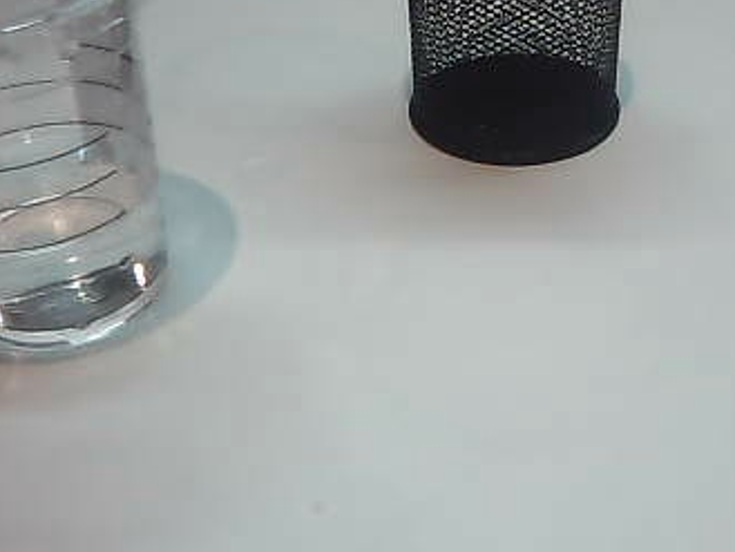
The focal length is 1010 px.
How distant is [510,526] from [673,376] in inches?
2.75

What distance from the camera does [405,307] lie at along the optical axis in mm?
315

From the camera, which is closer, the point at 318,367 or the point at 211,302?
the point at 318,367

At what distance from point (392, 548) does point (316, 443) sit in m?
0.04

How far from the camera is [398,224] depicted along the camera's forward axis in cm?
35.0

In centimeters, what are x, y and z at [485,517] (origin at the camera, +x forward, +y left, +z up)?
(25.1, -2.9, -6.0)

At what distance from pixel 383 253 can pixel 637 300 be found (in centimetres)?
8.5

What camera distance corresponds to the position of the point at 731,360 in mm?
284

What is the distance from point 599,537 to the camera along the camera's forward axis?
24.2cm

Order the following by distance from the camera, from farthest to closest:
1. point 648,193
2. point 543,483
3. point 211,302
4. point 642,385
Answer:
1. point 648,193
2. point 211,302
3. point 642,385
4. point 543,483

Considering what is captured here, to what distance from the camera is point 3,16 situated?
24.3 cm

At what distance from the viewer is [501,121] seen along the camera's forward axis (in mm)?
367

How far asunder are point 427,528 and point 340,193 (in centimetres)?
15.1

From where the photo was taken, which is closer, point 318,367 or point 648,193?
point 318,367

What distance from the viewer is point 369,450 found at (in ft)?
0.89

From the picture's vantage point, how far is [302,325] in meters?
0.31

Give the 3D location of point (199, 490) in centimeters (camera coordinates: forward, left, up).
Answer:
(26.7, 4.2, -5.4)

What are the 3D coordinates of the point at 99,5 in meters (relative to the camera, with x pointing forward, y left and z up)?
(0.251, 0.063, 0.064)

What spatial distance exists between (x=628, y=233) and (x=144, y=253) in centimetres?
15.6

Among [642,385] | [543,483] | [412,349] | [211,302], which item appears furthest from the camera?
[211,302]

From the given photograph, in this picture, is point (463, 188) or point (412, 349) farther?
point (463, 188)

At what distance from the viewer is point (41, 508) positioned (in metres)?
0.27

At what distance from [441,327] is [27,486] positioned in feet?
0.39
